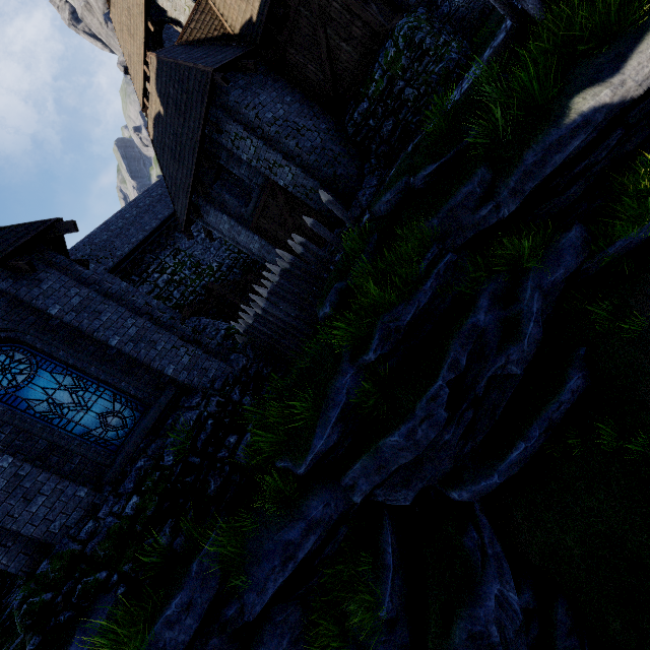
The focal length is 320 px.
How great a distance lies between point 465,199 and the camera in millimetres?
6488

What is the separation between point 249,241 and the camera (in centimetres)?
1428

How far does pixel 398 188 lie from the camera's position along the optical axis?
317 inches

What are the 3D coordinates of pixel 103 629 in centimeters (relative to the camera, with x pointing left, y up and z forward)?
(370, -507, 542)

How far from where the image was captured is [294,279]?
9.26 metres

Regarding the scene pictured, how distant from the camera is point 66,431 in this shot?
7391mm

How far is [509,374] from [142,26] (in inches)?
797

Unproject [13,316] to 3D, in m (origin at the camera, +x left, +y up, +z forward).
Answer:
(7.25, 0.20, 7.57)

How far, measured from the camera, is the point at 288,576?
613cm

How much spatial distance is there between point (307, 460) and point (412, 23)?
40.4ft

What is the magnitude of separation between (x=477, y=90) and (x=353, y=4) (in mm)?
5643

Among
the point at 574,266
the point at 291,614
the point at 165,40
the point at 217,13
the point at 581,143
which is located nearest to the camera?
the point at 581,143

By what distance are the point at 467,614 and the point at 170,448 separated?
261 inches

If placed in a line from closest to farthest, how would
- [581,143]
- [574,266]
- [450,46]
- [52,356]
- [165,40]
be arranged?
[581,143]
[574,266]
[52,356]
[450,46]
[165,40]

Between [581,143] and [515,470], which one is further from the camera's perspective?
[515,470]

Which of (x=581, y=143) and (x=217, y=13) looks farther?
(x=217, y=13)

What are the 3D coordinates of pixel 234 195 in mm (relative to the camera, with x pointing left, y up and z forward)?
(3651, 5201, 13055)

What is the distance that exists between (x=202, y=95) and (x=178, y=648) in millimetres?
13329

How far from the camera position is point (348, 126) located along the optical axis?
12.0 meters

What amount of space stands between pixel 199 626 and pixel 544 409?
7290 millimetres

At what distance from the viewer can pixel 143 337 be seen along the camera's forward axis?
334 inches

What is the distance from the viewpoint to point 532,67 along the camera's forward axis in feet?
19.0

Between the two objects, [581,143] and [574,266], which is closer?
[581,143]
